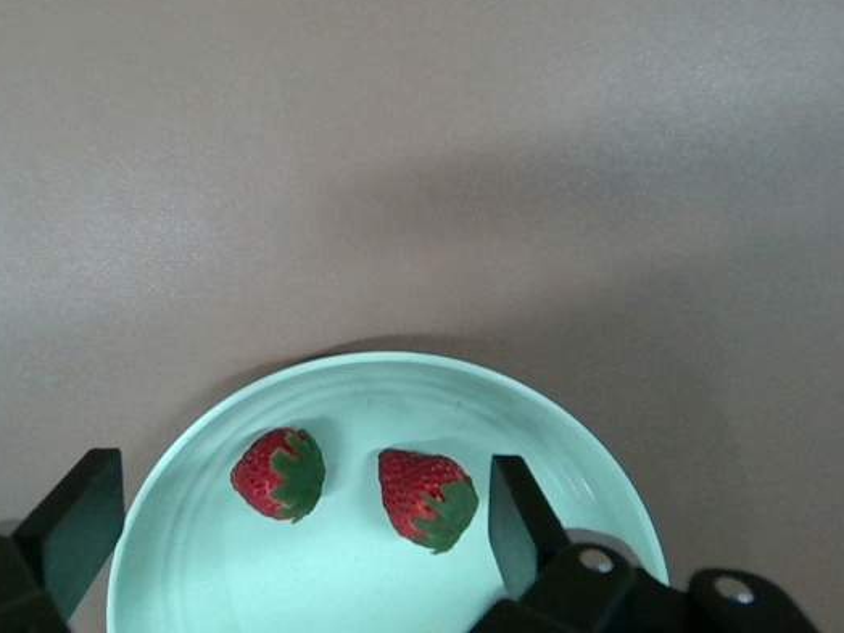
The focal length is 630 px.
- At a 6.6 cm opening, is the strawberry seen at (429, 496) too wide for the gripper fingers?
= No.
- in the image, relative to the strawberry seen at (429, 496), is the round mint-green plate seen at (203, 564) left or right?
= left
